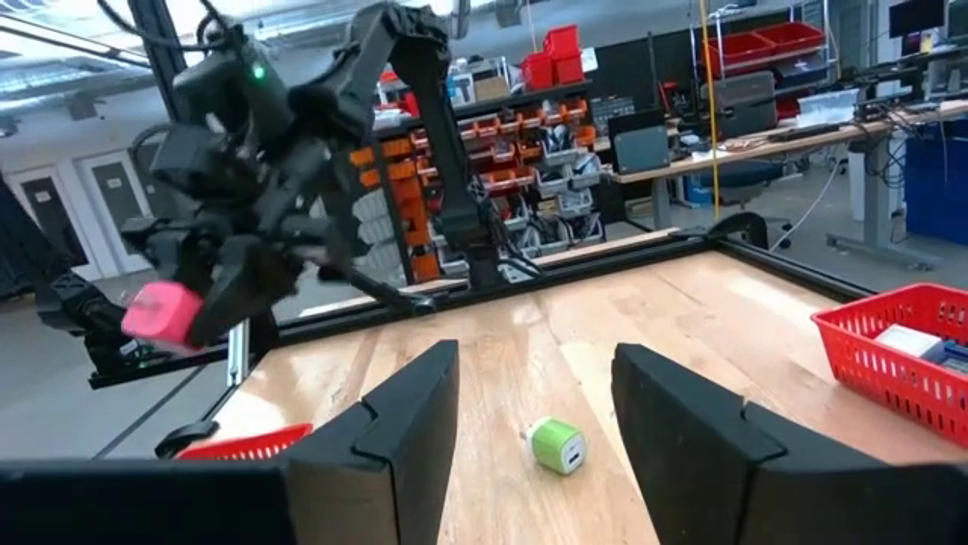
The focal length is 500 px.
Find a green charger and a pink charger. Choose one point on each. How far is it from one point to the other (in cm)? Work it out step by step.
Green charger: pixel (552, 438), depth ≈ 36.0 cm
Pink charger: pixel (167, 305), depth ≈ 30.9 cm
Difference in the image plane ≈ 26.9 cm
Depth difference = 36.0 - 30.9 = 5.1 cm
Distance = sqrt(difference in the image plane^2 + depth difference^2) = sqrt(26.9^2 + 5.1^2) = 27.4 cm
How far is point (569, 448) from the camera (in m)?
0.354
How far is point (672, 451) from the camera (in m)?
0.078
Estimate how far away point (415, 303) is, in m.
0.732
